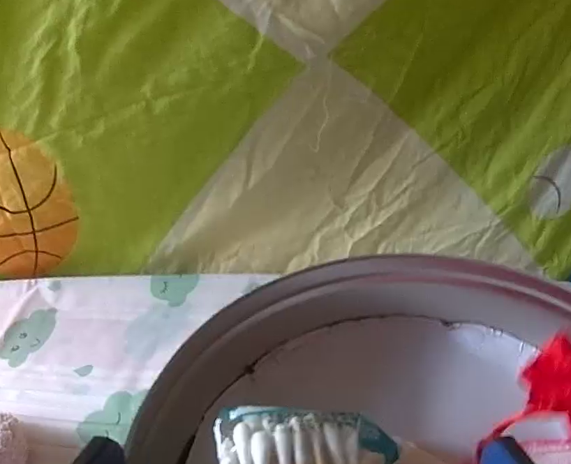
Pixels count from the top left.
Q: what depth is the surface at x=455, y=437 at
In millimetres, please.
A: 189
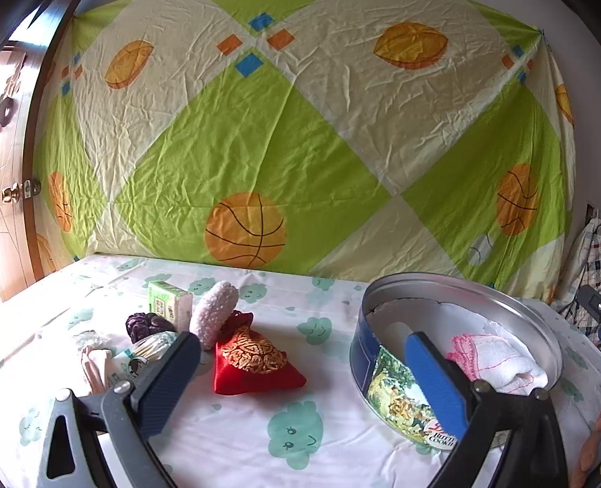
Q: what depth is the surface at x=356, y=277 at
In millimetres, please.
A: 458
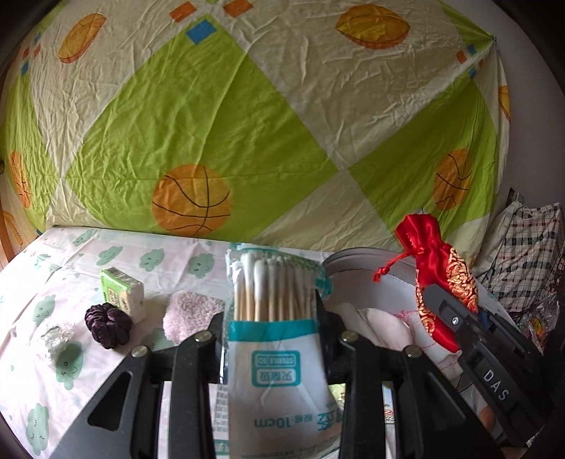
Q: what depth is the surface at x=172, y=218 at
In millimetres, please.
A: 359
